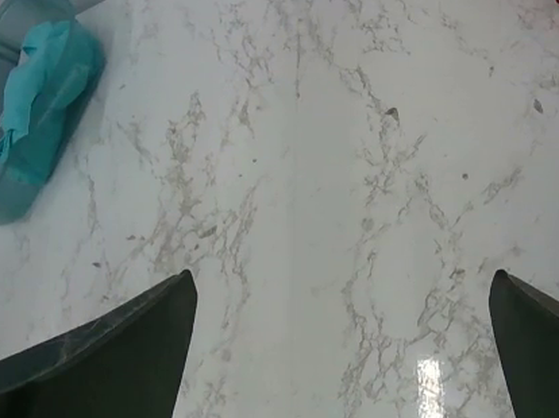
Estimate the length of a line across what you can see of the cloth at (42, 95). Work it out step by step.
True size ≈ 21.4 cm
Edges: (7, 169), (77, 23)
Size in the image = √((77 − 7)² + (169 − 23)²) = 162 px
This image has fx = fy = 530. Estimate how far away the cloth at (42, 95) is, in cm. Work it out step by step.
Depth = focal length × true size ÷ size in the image = 530 × 21.4 ÷ 162 = 70.0 cm
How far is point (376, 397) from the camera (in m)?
0.43
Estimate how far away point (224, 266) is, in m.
0.55
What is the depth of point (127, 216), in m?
0.65
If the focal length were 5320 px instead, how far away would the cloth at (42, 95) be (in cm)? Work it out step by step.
Depth = focal length × true size ÷ size in the image = 5320 × 21.4 ÷ 162 = 702.8 cm
